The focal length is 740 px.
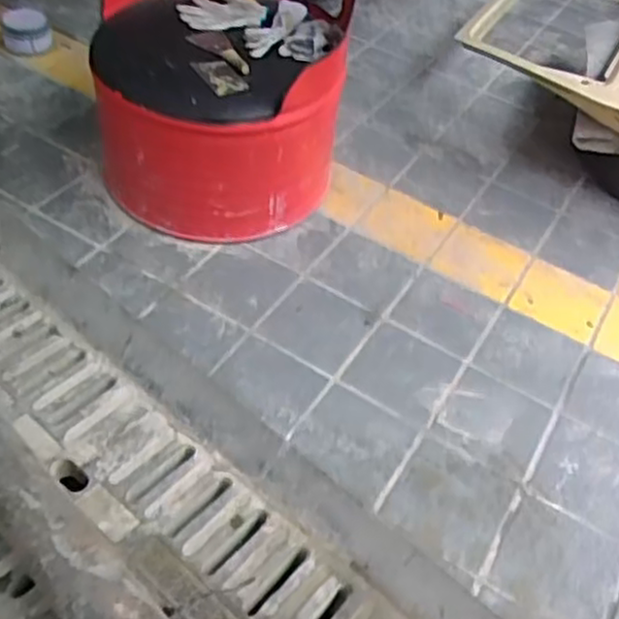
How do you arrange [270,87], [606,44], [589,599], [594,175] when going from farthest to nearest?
[606,44] → [594,175] → [270,87] → [589,599]

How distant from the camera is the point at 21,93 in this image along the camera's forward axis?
6.782ft

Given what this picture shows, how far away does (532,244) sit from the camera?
5.967 ft

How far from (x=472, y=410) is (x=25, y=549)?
829mm

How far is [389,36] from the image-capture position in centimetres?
250.5

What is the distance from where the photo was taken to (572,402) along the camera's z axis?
4.932ft

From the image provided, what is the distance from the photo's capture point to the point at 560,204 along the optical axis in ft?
6.285

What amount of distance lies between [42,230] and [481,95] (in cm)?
134.7

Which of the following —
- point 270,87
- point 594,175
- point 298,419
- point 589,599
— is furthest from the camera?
point 594,175

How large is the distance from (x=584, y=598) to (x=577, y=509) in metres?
0.158

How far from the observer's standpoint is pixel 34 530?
118.1 centimetres

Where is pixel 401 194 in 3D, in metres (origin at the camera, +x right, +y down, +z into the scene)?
(0.237, -0.298, 1.896)

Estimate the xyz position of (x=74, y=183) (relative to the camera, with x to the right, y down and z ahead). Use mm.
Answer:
(-576, -309, 1831)

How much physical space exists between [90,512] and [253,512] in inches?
11.30

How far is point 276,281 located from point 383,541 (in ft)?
2.060

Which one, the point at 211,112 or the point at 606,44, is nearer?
the point at 211,112

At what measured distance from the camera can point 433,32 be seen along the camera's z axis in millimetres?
2553

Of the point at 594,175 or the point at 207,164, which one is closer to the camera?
the point at 207,164

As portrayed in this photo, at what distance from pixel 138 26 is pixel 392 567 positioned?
49.10 inches

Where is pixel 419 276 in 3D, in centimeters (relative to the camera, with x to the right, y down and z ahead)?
(25.4, -7.5, 169.5)

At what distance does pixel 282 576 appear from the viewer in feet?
4.275

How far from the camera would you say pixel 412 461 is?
138.2 centimetres

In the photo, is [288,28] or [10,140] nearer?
[288,28]
